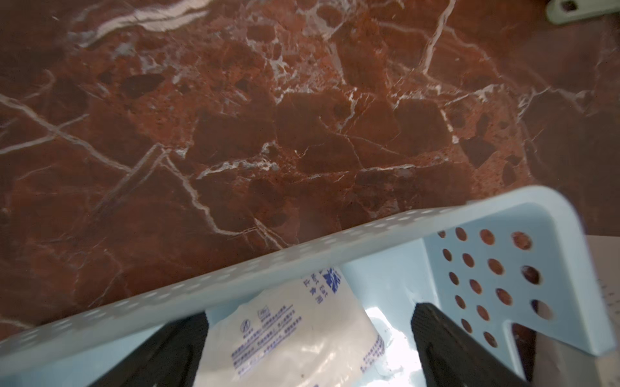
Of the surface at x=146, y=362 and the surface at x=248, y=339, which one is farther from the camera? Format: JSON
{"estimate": "surface at x=248, y=339"}
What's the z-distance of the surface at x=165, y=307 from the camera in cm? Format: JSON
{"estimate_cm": 7.0}
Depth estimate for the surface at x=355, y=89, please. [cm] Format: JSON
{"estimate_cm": 16.4}
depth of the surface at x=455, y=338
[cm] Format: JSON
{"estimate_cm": 7.0}
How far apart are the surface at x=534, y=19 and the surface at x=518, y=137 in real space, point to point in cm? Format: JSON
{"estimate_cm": 10.0}
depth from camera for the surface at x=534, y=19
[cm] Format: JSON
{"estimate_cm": 18.7}
